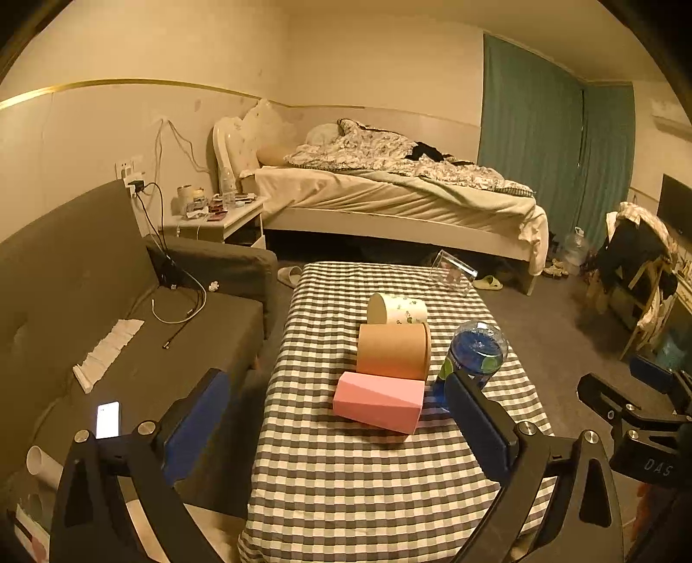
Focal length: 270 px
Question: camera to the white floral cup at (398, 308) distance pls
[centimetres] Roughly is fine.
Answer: 39 cm.

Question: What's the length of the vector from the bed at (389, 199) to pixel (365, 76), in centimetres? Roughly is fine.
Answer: 188 cm.

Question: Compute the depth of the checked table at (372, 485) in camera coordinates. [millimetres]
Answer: 226 mm.

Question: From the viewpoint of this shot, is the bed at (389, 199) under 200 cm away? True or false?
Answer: True.

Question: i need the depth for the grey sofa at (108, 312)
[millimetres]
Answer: 638 mm.

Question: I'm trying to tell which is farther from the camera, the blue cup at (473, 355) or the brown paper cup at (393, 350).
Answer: The brown paper cup.

